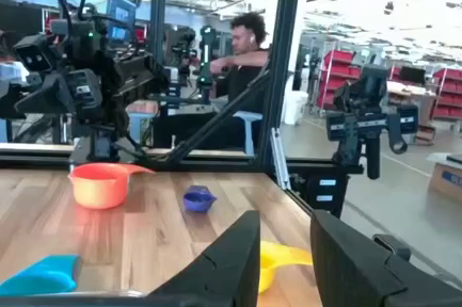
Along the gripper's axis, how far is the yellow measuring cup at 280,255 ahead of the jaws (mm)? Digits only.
258
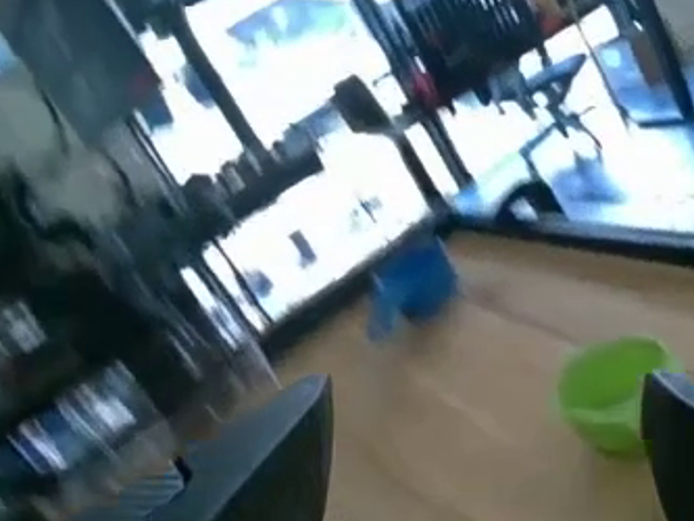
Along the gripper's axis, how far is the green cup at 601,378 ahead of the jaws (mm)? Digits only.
249
